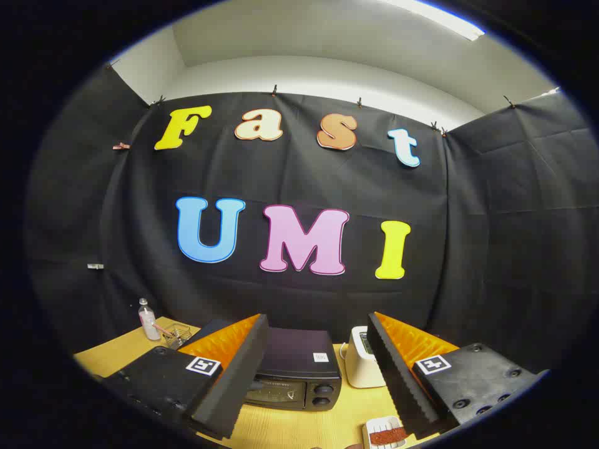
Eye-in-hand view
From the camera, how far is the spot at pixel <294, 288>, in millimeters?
824 mm.
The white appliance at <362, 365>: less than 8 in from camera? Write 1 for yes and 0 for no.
0
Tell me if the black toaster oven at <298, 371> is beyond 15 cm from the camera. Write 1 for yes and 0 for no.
1
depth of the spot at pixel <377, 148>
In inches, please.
The depth is 37 in.
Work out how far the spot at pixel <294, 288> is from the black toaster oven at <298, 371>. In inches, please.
Close to 21 in.
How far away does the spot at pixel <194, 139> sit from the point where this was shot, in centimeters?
Roughly 87 cm from the viewpoint.
